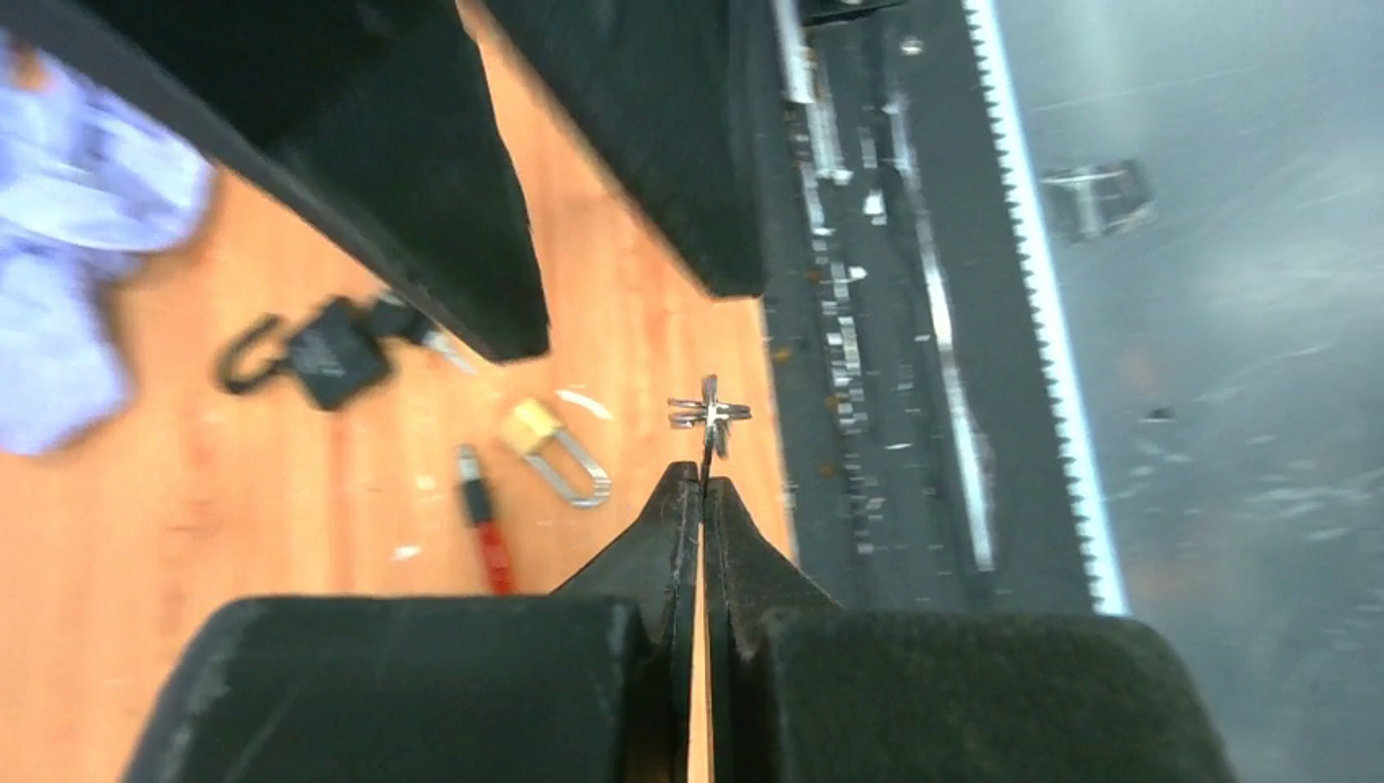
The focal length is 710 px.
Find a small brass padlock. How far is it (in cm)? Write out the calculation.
Pixel: (531, 428)
Endpoints: (512, 411), (602, 501)
Size in the image = √((602 − 512)² + (501 − 411)²) = 127 px
Physical size ≈ 7.4 cm
Distance from the camera = focal length × physical size / size in the image = 710 × 7.4 / 127 = 41.4 cm
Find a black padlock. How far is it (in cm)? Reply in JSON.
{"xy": [333, 358], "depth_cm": 41.4}
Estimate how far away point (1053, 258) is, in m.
0.404
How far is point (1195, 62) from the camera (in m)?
0.417
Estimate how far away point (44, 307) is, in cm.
42.0
